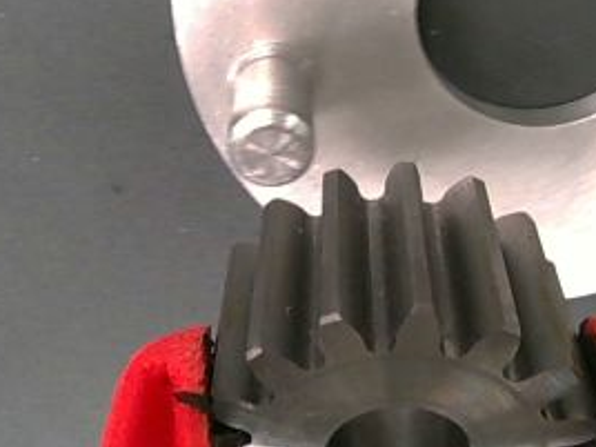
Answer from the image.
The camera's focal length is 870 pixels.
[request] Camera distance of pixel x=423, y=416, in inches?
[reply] 3.8 inches
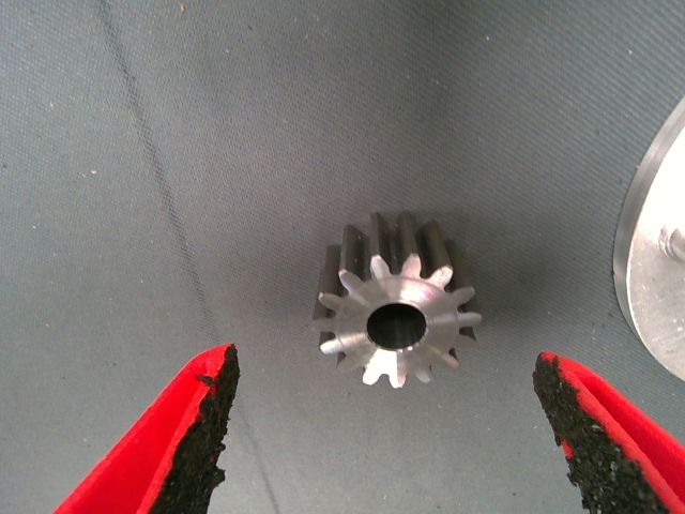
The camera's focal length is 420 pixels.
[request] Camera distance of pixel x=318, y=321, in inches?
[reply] 4.3 inches
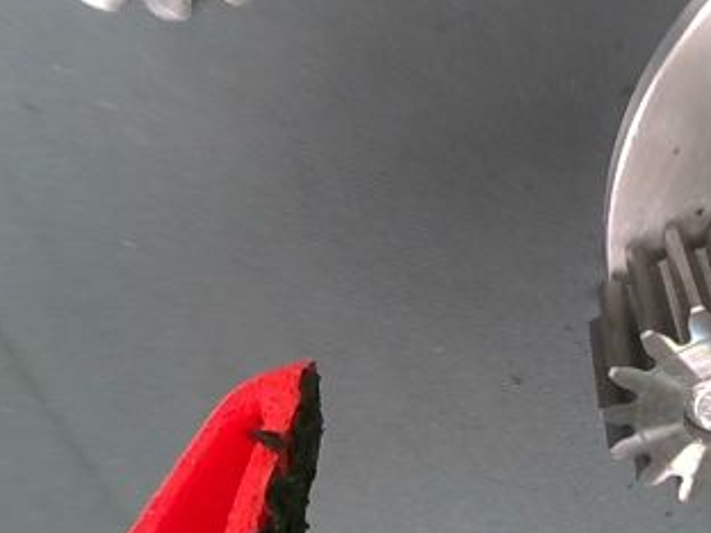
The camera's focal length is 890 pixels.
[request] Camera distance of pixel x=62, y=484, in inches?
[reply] 8.5 inches
